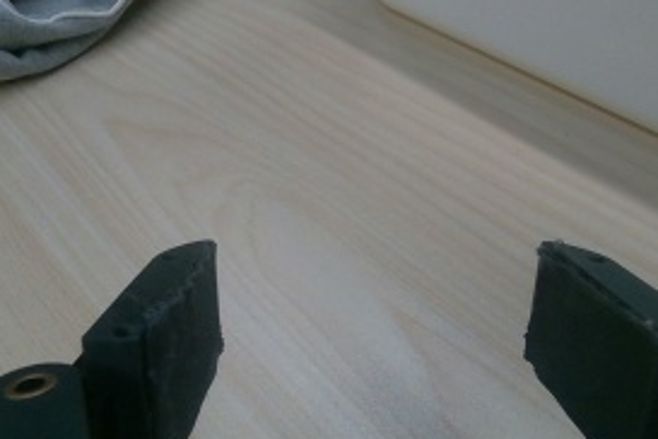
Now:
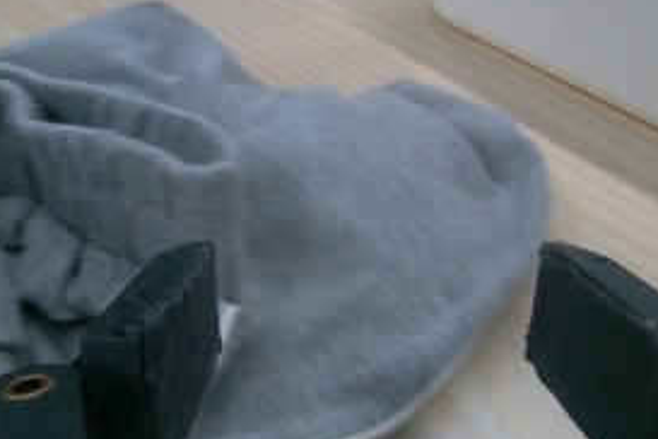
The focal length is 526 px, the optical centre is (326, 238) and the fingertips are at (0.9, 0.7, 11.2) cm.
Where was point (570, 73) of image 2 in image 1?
[528, 62]
